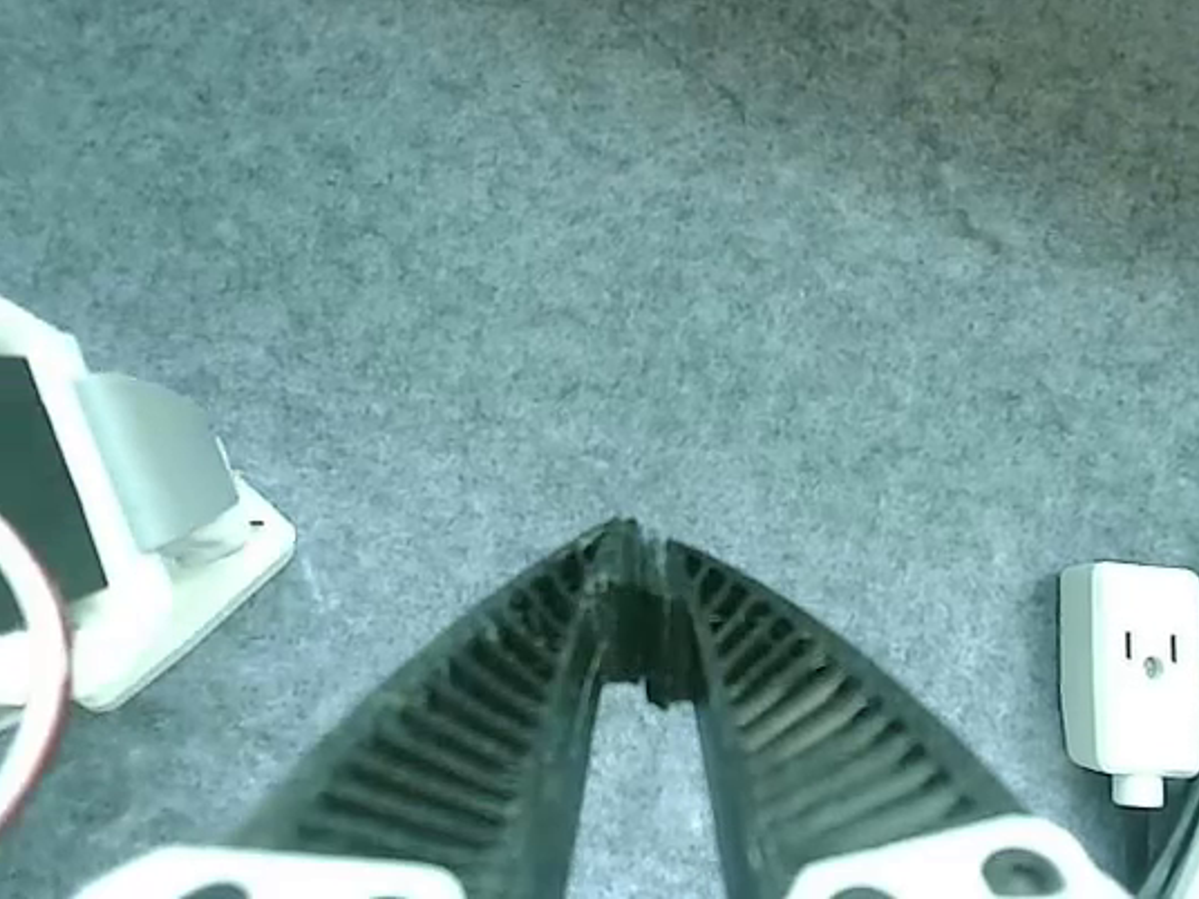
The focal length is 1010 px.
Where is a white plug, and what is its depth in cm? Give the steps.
Position in the image: (1128, 620)
Edges: (1133, 564), (1133, 806)
Apparent size = 806 - 564 = 242 px
Actual size ≈ 5.6 cm
Depth = focal length · actual size / apparent size = 1010 · 5.6 / 242 = 23.4 cm
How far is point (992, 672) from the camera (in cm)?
25.2
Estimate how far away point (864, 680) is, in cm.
9.9
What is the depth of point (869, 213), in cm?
28.0
